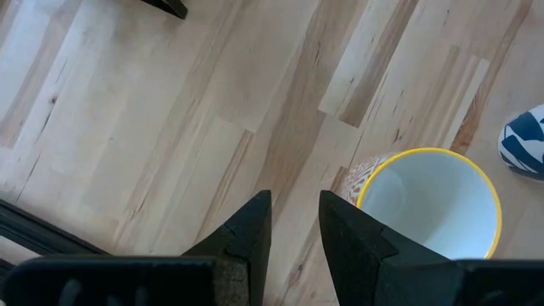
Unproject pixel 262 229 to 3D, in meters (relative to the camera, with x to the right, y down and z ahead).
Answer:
(-0.003, 0.020, 0.076)

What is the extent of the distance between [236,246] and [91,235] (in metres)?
0.283

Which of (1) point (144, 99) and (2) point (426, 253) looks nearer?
(2) point (426, 253)

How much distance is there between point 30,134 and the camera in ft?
0.916

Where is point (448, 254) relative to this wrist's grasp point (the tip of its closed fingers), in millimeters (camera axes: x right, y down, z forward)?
(109, 49, 77)

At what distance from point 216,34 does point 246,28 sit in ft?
0.099

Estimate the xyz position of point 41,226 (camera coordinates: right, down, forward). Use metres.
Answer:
(-0.232, 0.071, 0.271)

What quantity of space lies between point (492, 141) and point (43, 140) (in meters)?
0.446

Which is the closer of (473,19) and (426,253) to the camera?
(426,253)

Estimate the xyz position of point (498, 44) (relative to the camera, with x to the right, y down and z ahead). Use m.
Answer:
(0.216, -0.107, 0.262)

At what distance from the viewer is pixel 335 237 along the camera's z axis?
0.281 ft

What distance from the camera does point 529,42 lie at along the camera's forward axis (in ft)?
0.856

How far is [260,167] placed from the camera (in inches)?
10.63

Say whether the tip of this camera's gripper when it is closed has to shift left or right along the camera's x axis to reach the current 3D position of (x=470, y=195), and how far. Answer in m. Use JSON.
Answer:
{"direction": "right", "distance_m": 0.115}

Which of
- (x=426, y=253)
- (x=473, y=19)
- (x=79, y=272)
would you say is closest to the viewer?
(x=79, y=272)

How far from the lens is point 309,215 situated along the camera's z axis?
268mm

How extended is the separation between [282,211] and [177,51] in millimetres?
190

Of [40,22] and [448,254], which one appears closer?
[448,254]

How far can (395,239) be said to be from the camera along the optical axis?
0.067 m

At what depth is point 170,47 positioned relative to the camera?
275 mm

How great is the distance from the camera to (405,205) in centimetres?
26.4

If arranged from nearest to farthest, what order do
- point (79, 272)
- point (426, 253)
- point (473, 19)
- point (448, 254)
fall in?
point (79, 272) → point (426, 253) → point (448, 254) → point (473, 19)

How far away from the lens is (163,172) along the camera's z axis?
0.900 ft

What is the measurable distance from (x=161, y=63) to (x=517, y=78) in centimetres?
34.7

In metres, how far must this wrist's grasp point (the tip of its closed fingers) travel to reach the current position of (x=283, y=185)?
0.160

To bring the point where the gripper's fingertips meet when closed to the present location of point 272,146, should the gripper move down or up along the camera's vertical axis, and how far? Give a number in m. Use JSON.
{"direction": "up", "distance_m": 0.028}

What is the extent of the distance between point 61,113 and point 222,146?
17.0 centimetres
